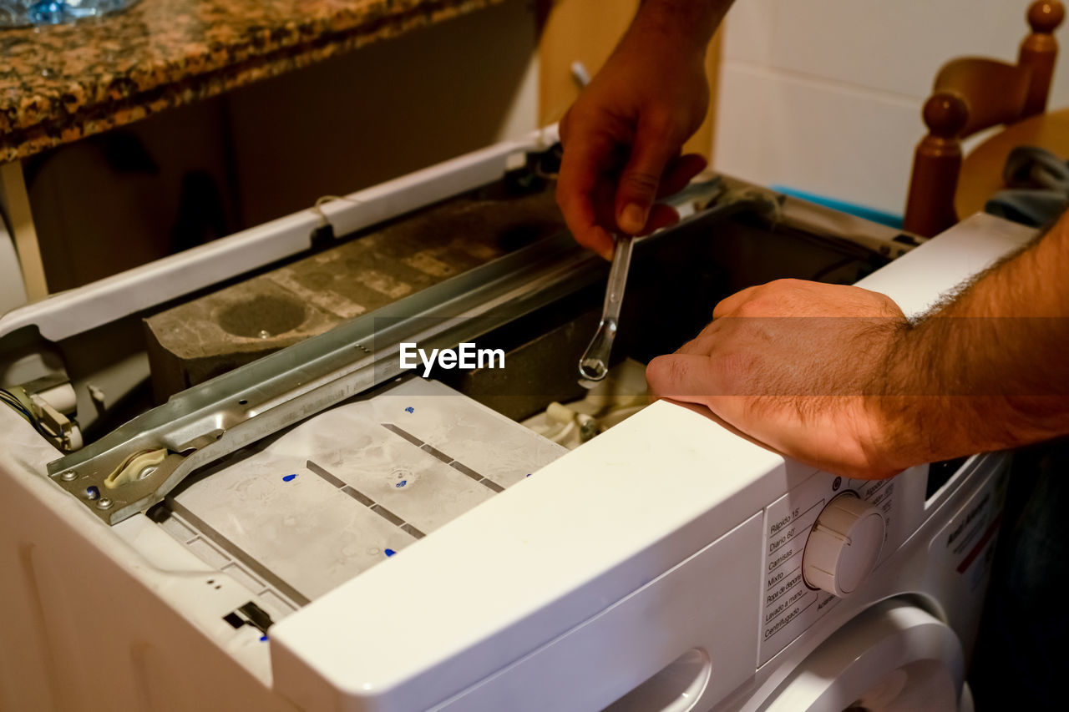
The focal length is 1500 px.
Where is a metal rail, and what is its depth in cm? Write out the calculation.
Pixel: (313, 376)
Edge pixels: (69, 491), (583, 251)
Size in the image = √((583 − 69)² + (491 − 251)²) = 567 px
Real size ≈ 39.7 cm
Depth = focal length × real size ÷ size in the image = 1500 × 39.7 ÷ 567 = 105.0 cm
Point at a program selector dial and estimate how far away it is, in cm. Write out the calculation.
Pixel: (843, 545)
Edge pixels: (823, 589), (863, 501)
Size in the image = √((863 − 823)² + (589 − 501)²) = 97 px
Real size ≈ 6.3 cm
Depth = focal length × real size ÷ size in the image = 1500 × 6.3 ÷ 97 = 97.4 cm
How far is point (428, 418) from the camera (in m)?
1.042
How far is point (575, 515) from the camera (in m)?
0.875
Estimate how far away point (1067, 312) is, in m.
0.898
